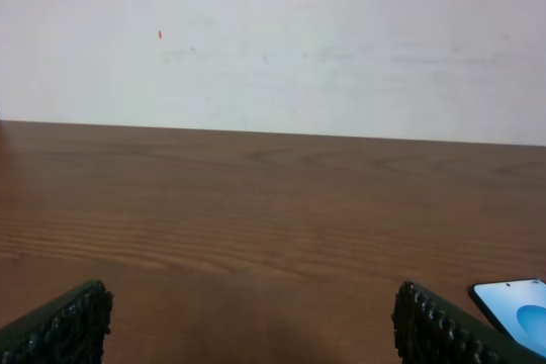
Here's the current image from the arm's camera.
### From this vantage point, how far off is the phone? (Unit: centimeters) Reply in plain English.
I'd say 27.9 cm.

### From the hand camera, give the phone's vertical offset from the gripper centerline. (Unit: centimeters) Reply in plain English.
Around 15.0 cm down, I think.

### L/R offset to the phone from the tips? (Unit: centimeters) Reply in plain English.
Maybe 23.5 cm to the right.

